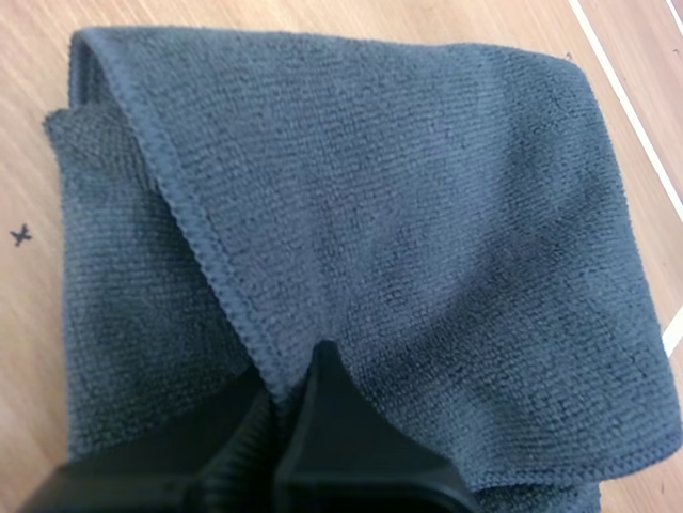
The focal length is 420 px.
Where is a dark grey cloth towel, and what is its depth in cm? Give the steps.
Pixel: (428, 214)
Edges: (65, 253), (647, 288)
Apparent size = √((647 − 65)² + (288 − 253)²) = 583 px
Physical size ≈ 17.6 cm
Distance = focal length × physical size / apparent size = 420 × 17.6 / 583 = 12.7 cm
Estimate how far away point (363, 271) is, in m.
0.124
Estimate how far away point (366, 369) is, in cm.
12.4
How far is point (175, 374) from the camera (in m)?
0.104
